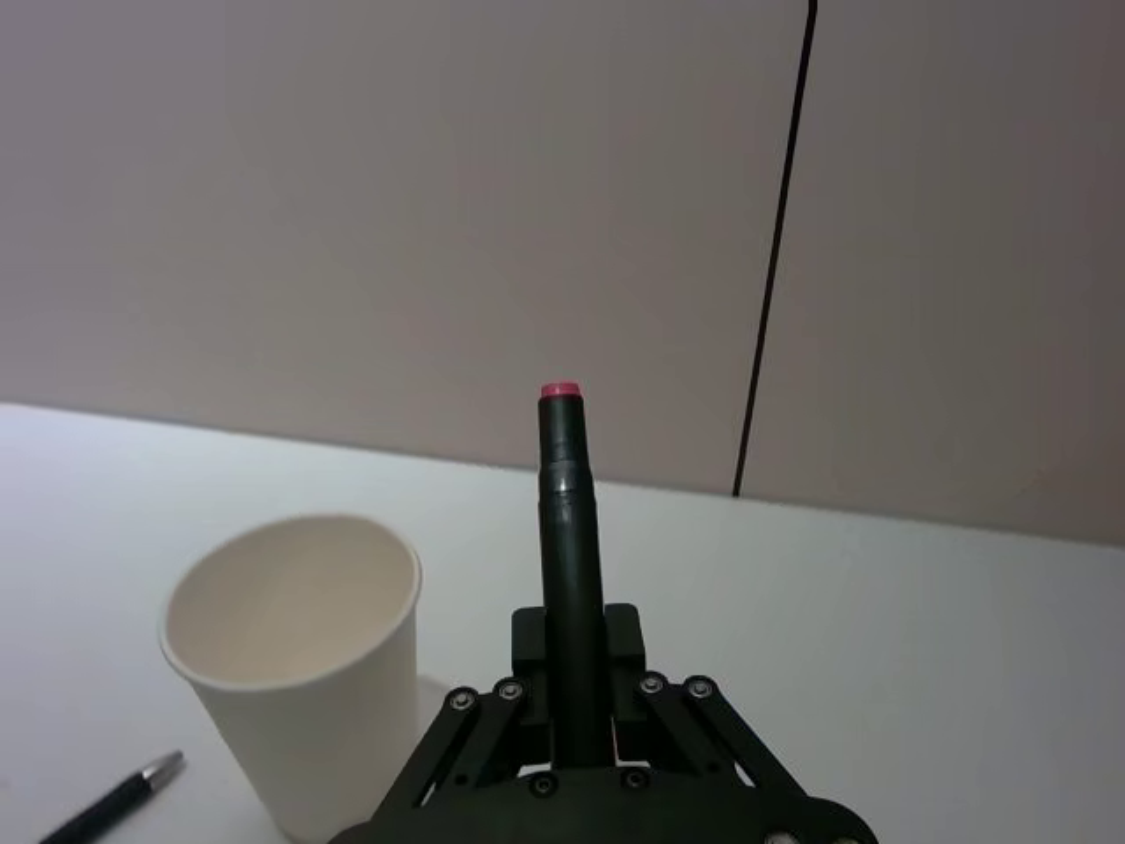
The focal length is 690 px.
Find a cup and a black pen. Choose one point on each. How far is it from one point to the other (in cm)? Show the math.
Cup: pixel (287, 628), depth ~ 29.0 cm
Black pen: pixel (143, 783), depth ~ 29.2 cm
Offset in the image plane ~ 9.2 cm
Depth offset = 29.2 - 29.0 = 0.2 cm
Total distance = sqrt(offset in the image plane**2 + depth offset**2) = sqrt(9.2**2 + 0.2**2) = 9.2 cm
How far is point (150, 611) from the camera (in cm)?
39.1
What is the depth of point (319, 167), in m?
0.436
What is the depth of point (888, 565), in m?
0.429
